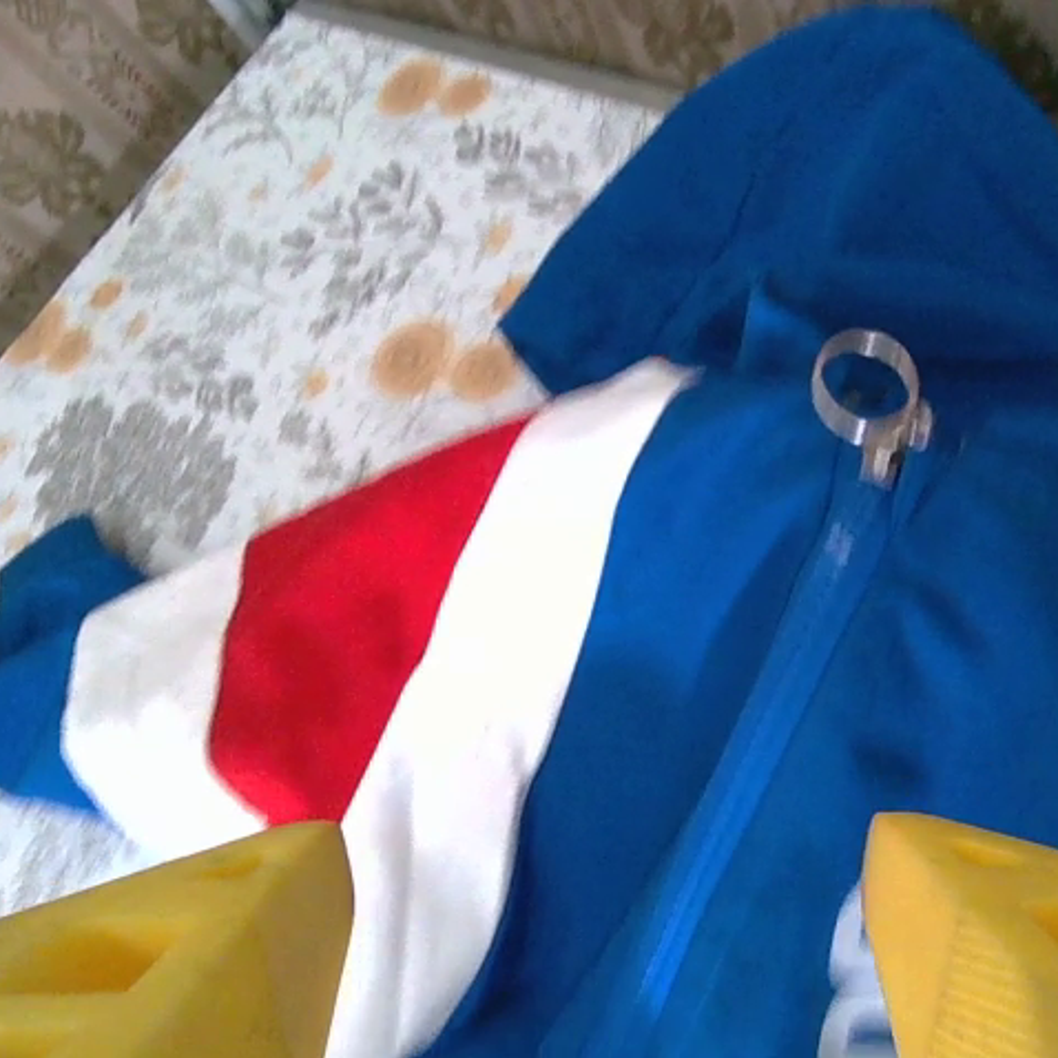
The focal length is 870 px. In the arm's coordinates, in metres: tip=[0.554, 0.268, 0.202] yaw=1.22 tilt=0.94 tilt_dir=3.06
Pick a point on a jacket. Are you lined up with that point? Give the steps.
Jacket: at (944, 642)
Spot straight below the gripper: (771, 903)
Gap right in the picture ≈ 0.042 m
Gap up in the picture ≈ 0.045 m
Picture right, in the arm's axes = (cos(yaw), sin(yaw)) = (cos(1.22), sin(1.22)) = (0.344, 0.939)
Picture up, in the arm's axes = (-sin(yaw), cos(yaw)) = (-0.939, 0.344)
Move = gap right * picture right + gap up * picture up = 0.042 * (0.344, 0.939) + 0.045 * (-0.939, 0.344) = (-0.028, 0.055) m
New position = tip + move = (0.554, 0.268) + (-0.028, 0.055) = (0.526, 0.323) m
Length of the move = sqrt((-0.028)^2 + 0.055^2) = 0.062 m
Lined up (within 0.02 m)? 0.062 >= 0.02, so no
